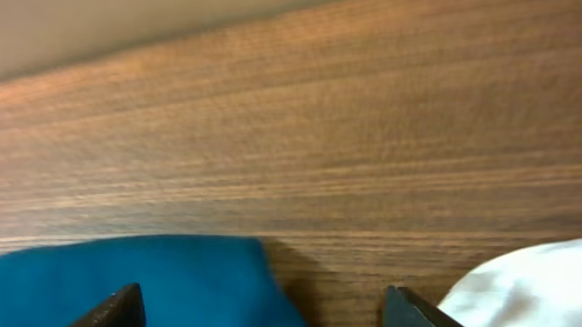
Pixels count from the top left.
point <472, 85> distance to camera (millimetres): 166
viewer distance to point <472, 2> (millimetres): 181
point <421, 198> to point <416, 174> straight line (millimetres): 10
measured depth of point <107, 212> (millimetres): 177
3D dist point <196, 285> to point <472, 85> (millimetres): 140
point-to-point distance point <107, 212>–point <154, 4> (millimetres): 106
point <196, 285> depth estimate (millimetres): 142
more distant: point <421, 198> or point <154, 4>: point <154, 4>
